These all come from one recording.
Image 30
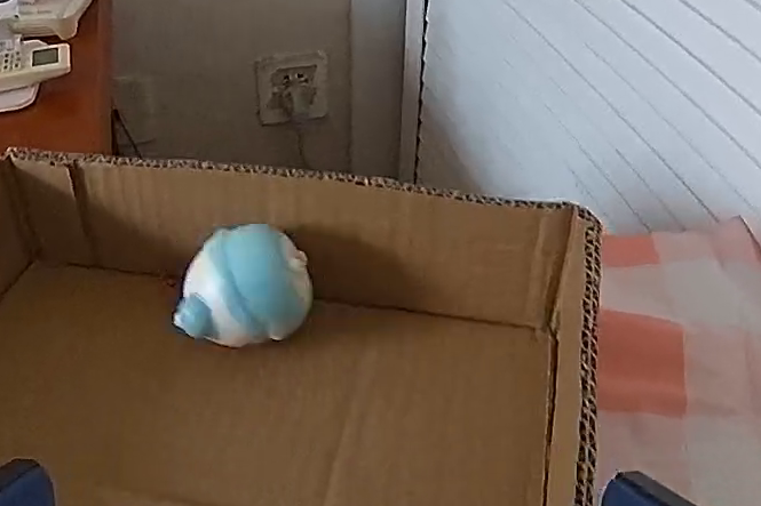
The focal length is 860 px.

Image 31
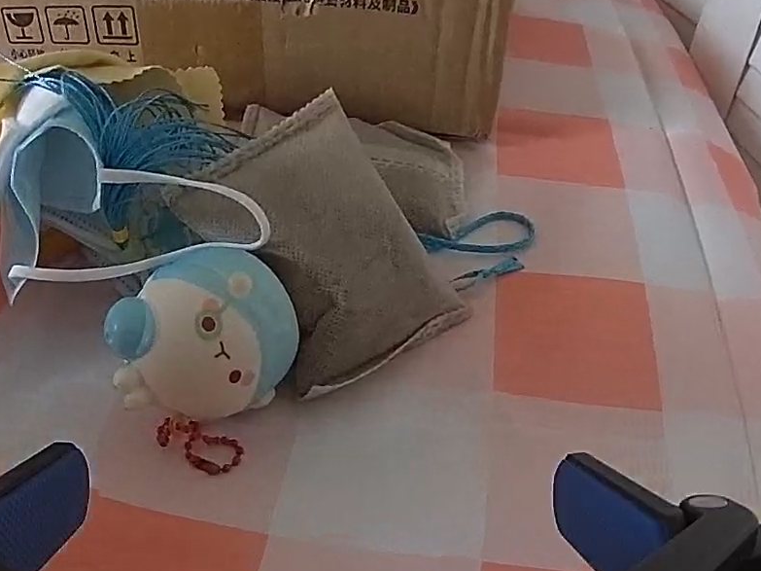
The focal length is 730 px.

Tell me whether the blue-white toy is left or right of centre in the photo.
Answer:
Left
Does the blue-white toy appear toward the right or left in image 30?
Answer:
Left
